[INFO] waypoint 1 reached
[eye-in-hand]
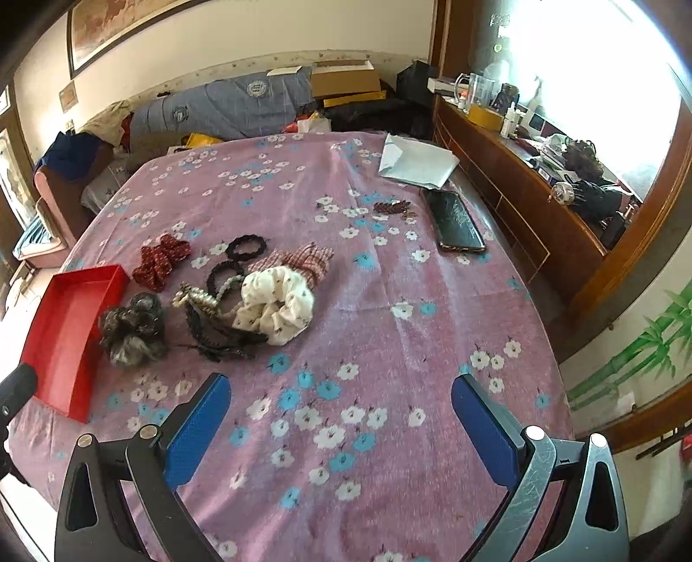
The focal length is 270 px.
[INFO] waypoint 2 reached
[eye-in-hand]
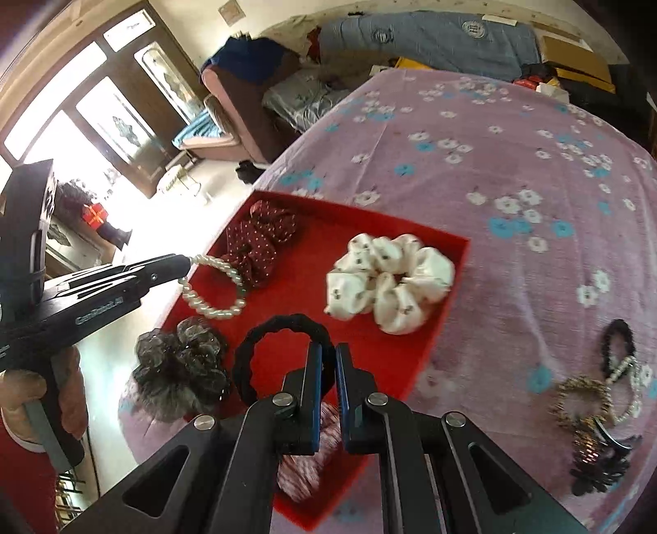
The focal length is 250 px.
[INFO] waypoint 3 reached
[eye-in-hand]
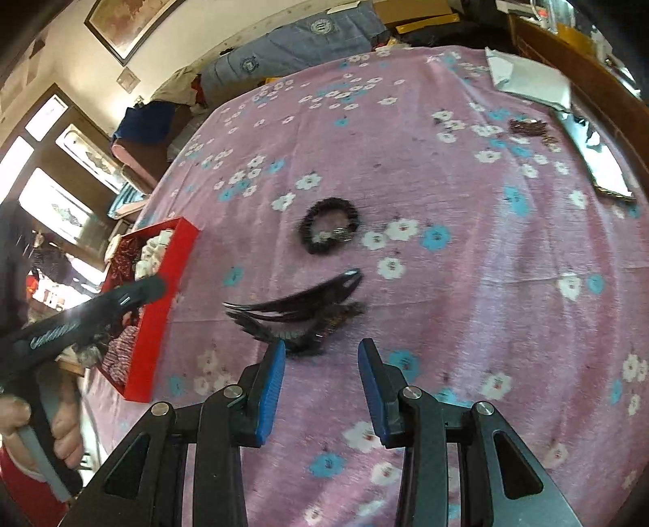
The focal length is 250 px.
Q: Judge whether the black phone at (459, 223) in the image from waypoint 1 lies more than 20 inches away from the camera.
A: no
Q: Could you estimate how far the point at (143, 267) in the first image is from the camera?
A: 11.9 inches
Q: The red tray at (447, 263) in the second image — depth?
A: 6.2 inches
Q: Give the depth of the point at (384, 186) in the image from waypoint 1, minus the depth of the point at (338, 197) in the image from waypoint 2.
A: 7.2 inches
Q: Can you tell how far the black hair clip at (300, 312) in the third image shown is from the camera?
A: 6.7 inches
